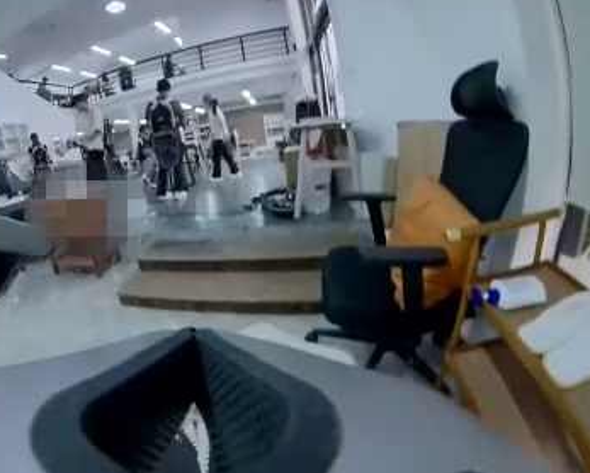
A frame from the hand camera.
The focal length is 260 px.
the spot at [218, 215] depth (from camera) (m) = 2.43
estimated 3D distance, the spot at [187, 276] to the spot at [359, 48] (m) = 2.36
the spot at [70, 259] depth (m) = 1.70
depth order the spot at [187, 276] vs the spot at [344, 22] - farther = spot at [344, 22]
